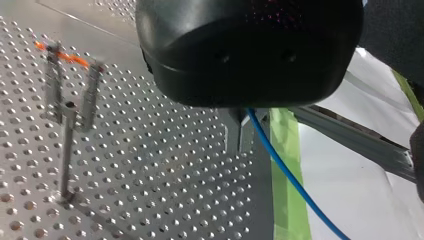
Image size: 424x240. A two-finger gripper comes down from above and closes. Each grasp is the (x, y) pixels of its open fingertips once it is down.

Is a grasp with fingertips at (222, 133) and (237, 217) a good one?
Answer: No

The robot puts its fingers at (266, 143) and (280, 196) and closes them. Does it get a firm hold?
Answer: Yes

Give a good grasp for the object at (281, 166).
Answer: [[290, 185], [302, 227]]

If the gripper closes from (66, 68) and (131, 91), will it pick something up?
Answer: No

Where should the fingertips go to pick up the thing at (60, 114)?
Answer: [[36, 77], [106, 104]]

